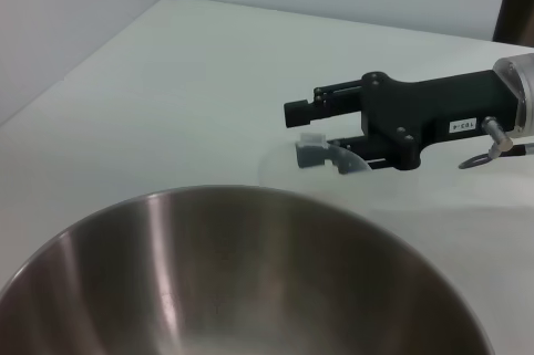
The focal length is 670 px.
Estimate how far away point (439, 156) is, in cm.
56.1
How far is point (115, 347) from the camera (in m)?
0.366
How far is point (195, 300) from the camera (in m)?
0.390
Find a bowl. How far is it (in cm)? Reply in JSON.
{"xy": [199, 293], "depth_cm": 39.0}
